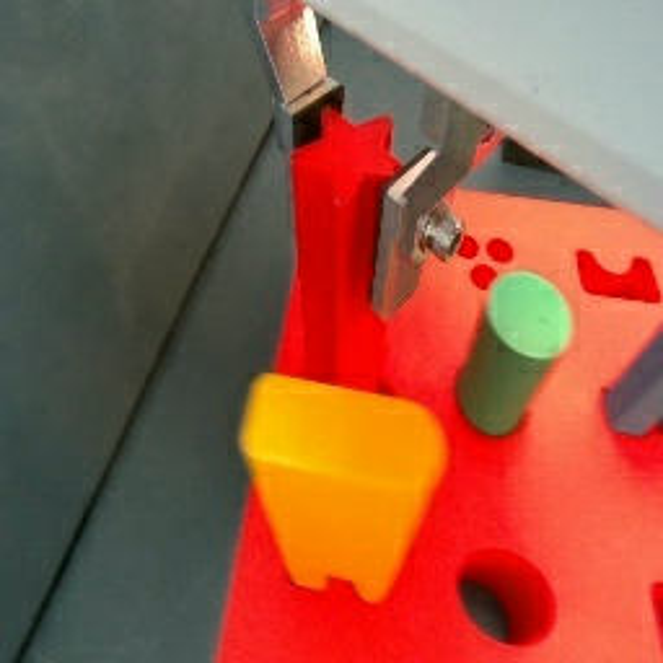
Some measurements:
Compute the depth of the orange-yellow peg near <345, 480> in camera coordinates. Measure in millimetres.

80 millimetres

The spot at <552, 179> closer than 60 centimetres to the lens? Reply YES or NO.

YES

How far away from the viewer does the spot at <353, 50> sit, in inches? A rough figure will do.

17 inches

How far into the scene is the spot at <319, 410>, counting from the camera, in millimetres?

85 millimetres

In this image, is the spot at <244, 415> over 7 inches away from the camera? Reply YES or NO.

YES

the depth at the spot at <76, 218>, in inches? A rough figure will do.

10 inches

